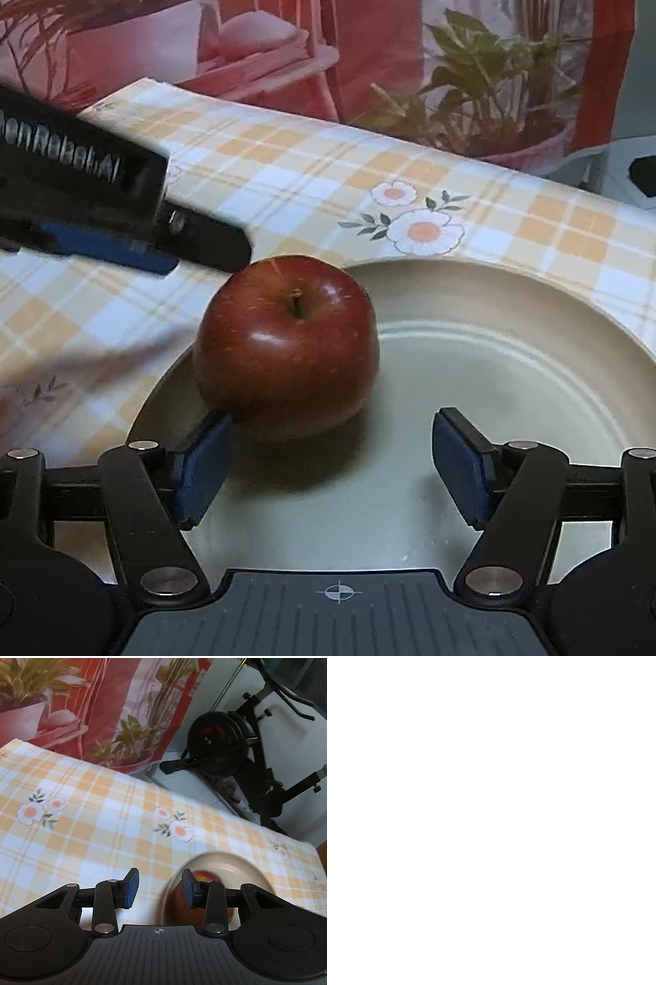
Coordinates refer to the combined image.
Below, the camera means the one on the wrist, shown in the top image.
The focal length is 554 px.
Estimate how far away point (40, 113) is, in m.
0.098
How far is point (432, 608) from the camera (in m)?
0.053
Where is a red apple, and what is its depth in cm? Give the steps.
Location: (288, 346)
Edges: (193, 365), (377, 331)
Apparent size = √((377 − 193)² + (365 − 331)²) = 187 px
True size ≈ 5.1 cm
Distance from the camera = focal length × true size / apparent size = 554 × 5.1 / 187 = 15.1 cm
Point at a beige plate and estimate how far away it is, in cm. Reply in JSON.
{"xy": [581, 365], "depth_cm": 19.9}
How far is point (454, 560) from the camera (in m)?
0.162
